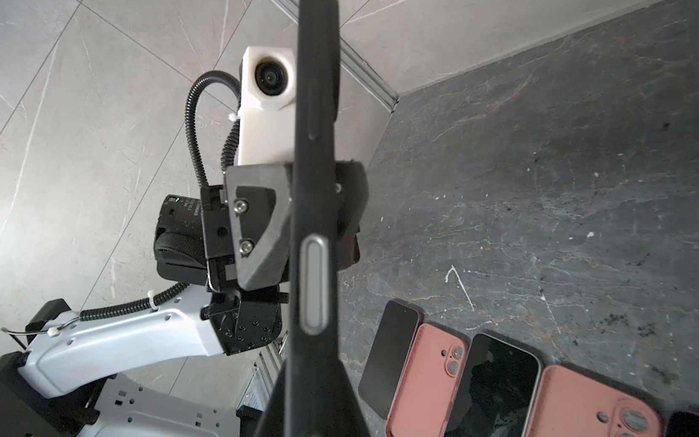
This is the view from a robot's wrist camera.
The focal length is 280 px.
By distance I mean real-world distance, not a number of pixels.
distance from pixel column 400, row 144 to pixel column 501, row 100 is roughly 22.2 centimetres
Relative to the camera, pixel column 501, row 100 sits at a depth of 51.1 centimetres.
Taking depth into account, pixel column 36, row 321 and pixel column 47, row 328 are 2.4 centimetres apart.
Depth comparison of pixel column 47, row 328 and pixel column 273, row 9: the farther is pixel column 273, row 9.
The distance between the camera and pixel column 36, row 321 comes out to 26.4 centimetres.
